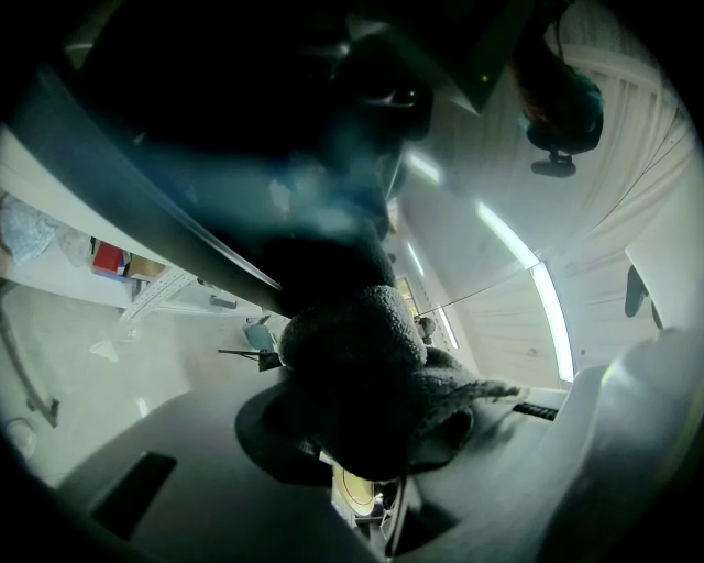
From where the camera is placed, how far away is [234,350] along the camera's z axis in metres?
1.014

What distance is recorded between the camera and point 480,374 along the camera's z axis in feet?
8.223

